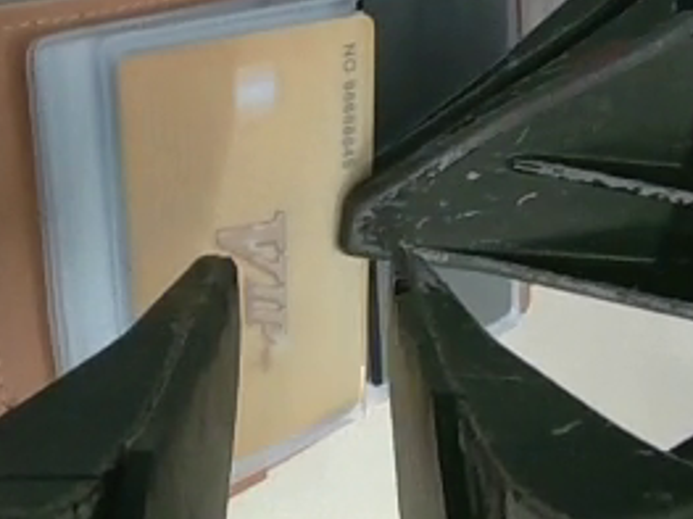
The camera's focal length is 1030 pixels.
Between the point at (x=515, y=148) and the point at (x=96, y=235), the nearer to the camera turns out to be the point at (x=96, y=235).
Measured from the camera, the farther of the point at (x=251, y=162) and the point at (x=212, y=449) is the point at (x=251, y=162).
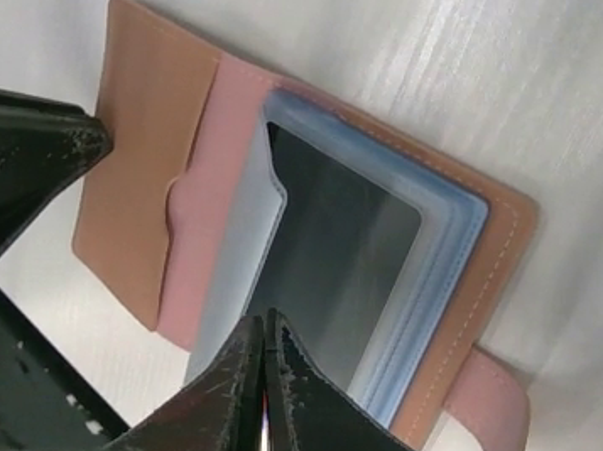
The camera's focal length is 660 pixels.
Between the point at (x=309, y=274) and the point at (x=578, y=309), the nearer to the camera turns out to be the point at (x=578, y=309).
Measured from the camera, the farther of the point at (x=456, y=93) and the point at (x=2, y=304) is the point at (x=2, y=304).
